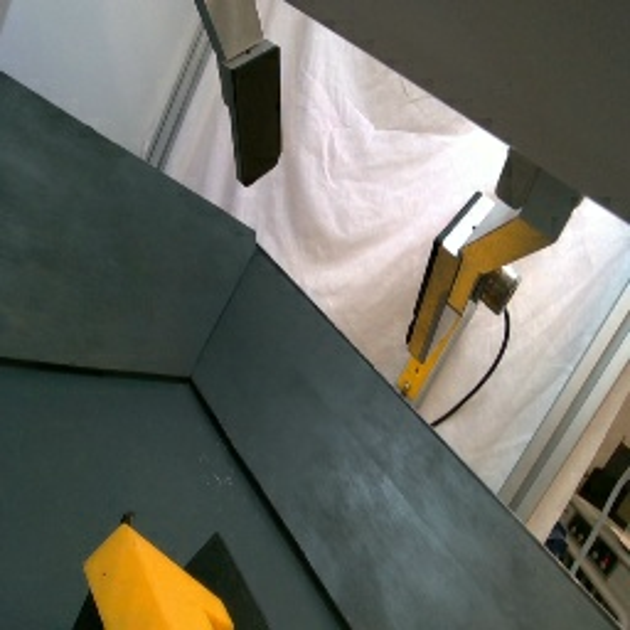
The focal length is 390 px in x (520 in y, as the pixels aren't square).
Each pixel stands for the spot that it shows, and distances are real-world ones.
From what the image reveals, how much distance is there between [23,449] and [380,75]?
0.71 m

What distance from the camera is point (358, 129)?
28.95 inches

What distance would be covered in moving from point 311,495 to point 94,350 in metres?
0.27

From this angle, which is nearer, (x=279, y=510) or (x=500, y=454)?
(x=279, y=510)

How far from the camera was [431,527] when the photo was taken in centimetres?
42.4

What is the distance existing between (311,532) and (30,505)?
26.0 centimetres

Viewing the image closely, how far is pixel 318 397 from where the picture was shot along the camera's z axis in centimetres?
51.0

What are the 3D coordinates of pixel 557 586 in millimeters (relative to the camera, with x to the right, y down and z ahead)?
(259, 210, 396)

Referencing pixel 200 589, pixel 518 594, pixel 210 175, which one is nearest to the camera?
pixel 200 589

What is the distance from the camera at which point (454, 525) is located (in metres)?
0.43

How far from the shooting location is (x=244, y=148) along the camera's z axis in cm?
14.8

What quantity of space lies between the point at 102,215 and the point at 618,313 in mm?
617

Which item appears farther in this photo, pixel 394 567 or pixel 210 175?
pixel 210 175

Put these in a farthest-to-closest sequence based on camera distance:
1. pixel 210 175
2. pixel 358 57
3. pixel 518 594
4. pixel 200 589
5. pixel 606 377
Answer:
1. pixel 210 175
2. pixel 358 57
3. pixel 606 377
4. pixel 518 594
5. pixel 200 589

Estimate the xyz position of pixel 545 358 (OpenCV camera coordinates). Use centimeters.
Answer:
(32.2, 4.1, 51.8)

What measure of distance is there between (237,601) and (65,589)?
0.12 m

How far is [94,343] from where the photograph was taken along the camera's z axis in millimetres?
416

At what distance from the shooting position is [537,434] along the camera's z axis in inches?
19.07

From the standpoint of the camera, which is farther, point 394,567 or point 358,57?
point 358,57

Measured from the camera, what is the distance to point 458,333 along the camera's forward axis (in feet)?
1.90

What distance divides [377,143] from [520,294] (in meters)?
0.32

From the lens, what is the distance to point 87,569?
161 mm

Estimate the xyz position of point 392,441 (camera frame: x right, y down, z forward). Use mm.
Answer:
(106, 116, 479)
